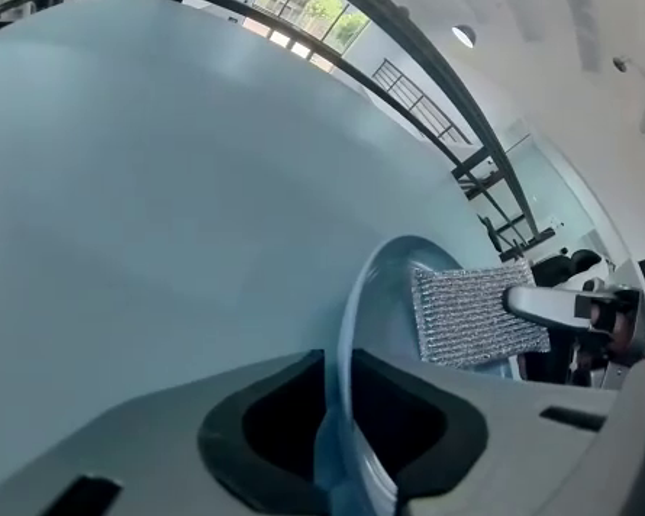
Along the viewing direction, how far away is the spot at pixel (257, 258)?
0.130 meters
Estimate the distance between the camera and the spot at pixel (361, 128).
0.364 meters
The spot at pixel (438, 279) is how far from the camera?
0.179 meters
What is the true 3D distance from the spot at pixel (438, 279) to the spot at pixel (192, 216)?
0.194 meters
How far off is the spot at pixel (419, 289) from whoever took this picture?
0.178 meters
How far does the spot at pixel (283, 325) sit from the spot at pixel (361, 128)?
0.382 meters
